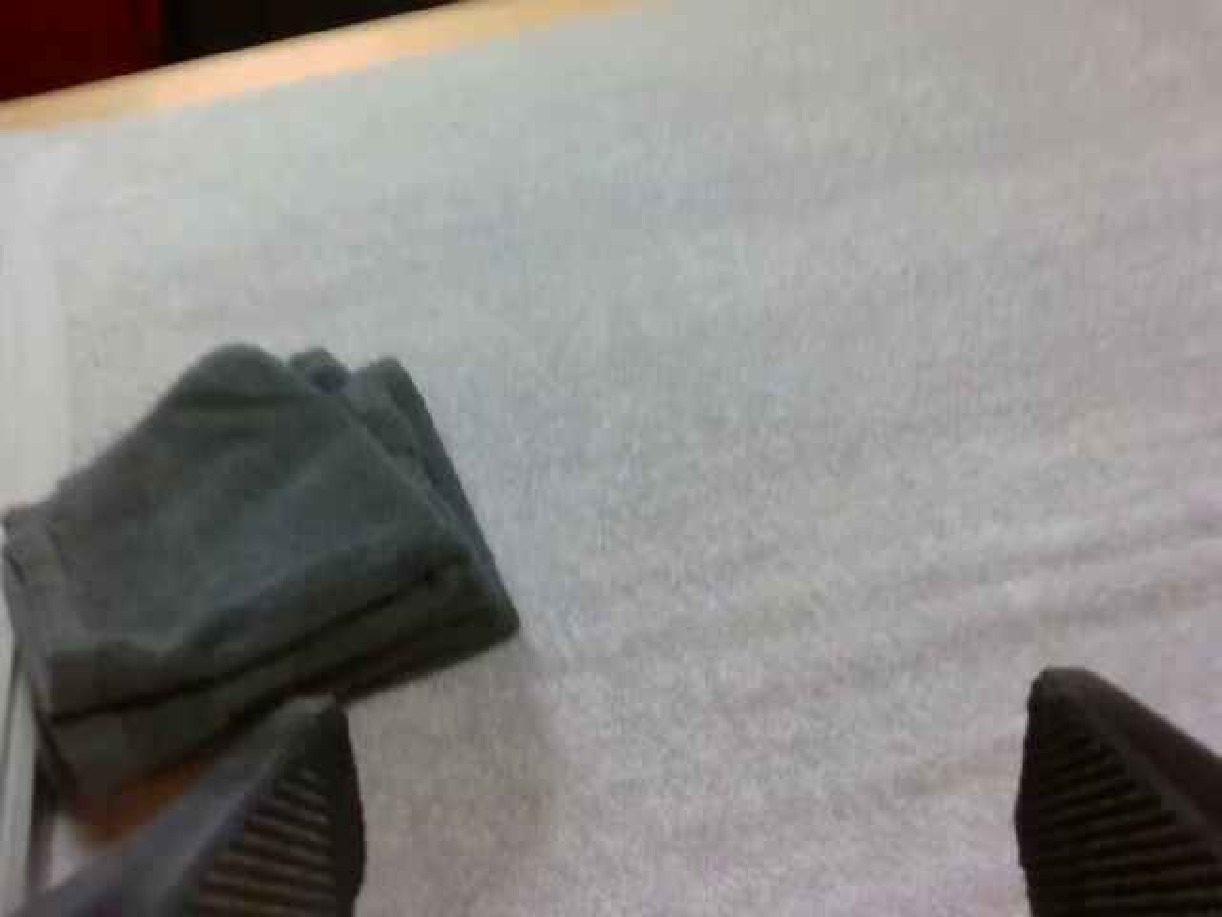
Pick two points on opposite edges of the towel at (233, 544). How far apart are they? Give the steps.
Real size ≈ 16.9 cm
Endpoints: (15, 628), (447, 462)
Apparent size = √((447 - 15)² + (628 - 462)²) = 463 px
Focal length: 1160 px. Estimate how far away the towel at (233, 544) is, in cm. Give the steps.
Depth = focal length × real size / apparent size = 1160 × 16.9 / 463 = 42.3 cm
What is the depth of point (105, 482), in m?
0.462
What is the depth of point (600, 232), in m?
0.609
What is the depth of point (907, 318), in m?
0.544
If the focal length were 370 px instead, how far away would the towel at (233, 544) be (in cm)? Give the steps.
Depth = focal length × real size / apparent size = 370 × 16.9 / 463 = 13.5 cm
